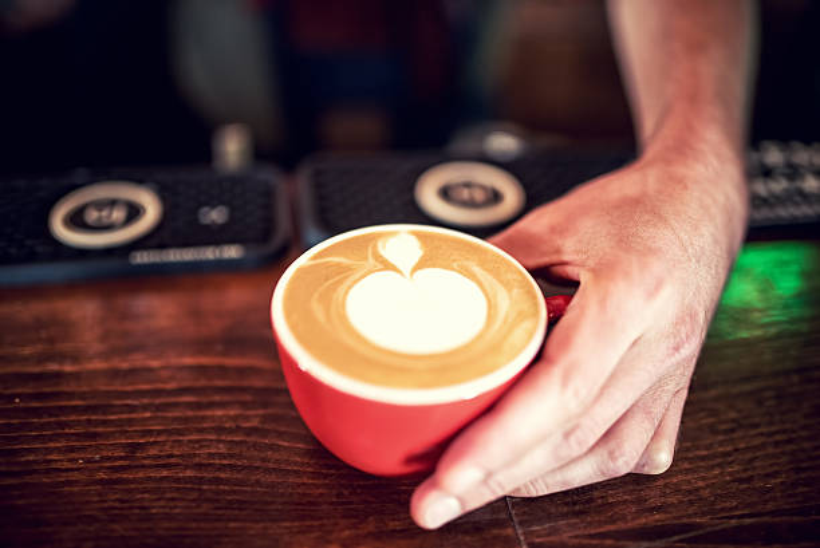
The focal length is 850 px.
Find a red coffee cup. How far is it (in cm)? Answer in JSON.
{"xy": [381, 407], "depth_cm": 28.5}
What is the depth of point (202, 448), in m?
0.34
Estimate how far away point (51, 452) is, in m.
0.34
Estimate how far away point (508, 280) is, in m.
0.34
